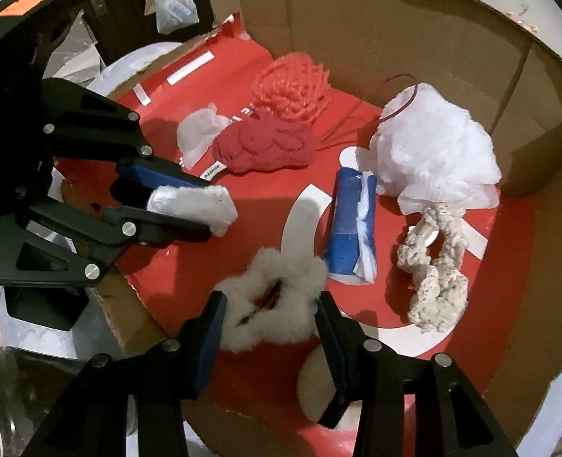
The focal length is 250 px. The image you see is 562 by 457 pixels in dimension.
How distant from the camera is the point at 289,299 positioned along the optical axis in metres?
0.111

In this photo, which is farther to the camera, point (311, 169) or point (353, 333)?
point (311, 169)

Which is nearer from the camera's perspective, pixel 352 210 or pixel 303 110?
pixel 352 210

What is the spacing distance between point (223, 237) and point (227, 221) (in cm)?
2.5

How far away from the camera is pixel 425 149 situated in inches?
4.57

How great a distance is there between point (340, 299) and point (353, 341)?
56mm

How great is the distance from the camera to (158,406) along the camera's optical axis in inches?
1.81

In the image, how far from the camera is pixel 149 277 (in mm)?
143

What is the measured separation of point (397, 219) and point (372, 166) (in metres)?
0.046

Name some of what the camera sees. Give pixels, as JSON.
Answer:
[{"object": "fluffy ring", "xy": [270, 299]}]

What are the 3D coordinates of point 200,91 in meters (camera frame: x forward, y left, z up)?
(0.214, 0.080, 0.140)

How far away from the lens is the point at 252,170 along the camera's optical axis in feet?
0.589

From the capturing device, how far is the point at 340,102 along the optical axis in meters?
0.213

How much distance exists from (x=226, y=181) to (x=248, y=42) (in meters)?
0.192

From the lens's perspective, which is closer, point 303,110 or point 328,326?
point 328,326

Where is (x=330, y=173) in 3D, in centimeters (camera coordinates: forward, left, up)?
(17.3, -3.6, 4.0)

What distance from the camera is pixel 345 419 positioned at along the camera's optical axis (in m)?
0.093

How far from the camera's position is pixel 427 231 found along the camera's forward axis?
5.16 inches
